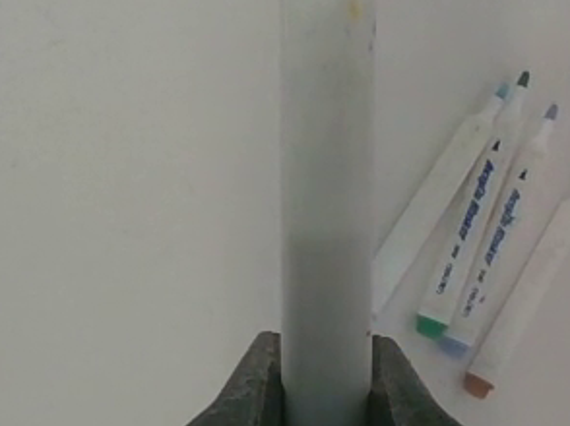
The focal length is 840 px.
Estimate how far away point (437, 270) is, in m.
0.325
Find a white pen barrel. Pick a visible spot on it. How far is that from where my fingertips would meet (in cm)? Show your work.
Where the fingertips would meet: at (329, 350), depth ~ 14.9 cm
White pen barrel: at (326, 159), depth ~ 11.0 cm
Forward = object depth - fingertip depth = 11.0 - 14.9 = -3.9 cm
Right of the fingertips ~ 0.0 cm
Down from the fingertips ~ -2.9 cm
Straight-line distance = sqrt(forward**2 + right**2 + down**2) = sqrt((-3.9)**2 + 0.0**2 + (-2.9)**2) = 4.9 cm
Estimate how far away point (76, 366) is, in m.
0.252
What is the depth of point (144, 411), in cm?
26.8
